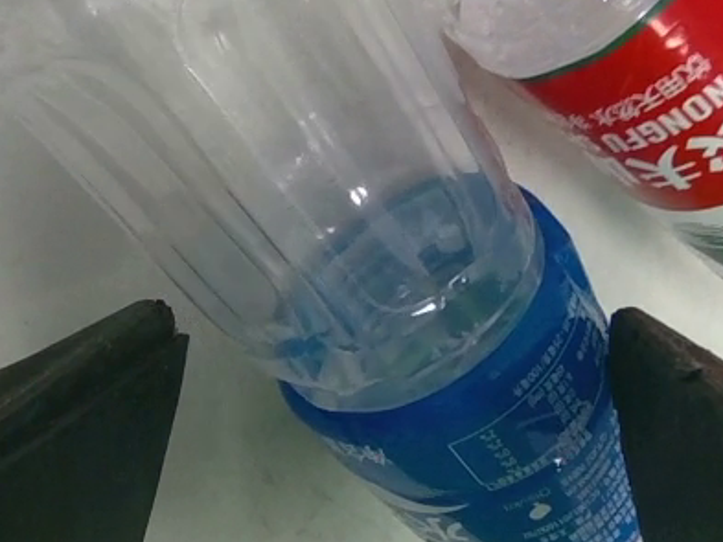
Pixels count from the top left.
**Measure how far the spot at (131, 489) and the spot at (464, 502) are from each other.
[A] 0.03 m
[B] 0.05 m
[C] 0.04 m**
B

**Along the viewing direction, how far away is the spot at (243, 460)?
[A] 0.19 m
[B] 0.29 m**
A

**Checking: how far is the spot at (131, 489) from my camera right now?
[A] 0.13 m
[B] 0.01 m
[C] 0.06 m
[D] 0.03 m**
A

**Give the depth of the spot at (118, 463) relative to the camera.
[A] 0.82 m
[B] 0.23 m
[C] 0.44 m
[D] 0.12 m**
D

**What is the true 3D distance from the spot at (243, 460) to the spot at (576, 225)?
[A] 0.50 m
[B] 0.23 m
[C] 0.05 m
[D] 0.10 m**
D

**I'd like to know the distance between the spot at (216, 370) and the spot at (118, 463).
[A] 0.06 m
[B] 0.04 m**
A

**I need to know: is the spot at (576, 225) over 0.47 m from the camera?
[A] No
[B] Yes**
A

